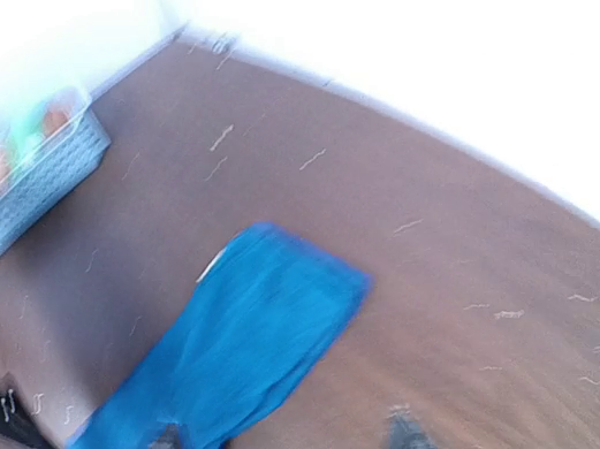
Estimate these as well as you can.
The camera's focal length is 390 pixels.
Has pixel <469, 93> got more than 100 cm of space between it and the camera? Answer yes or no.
no

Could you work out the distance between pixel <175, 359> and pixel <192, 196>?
Around 20.6 cm.

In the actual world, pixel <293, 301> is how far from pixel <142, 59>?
Somewhere around 62.8 cm.

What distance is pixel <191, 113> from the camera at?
I'd estimate 56.8 cm.

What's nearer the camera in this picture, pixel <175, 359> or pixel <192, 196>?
Pixel <175, 359>.

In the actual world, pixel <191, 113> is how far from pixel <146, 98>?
Best guess: 12.6 cm.

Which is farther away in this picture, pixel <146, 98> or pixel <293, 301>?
Pixel <146, 98> is further away.

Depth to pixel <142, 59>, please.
Pixel <142, 59> sits about 71.6 cm away.

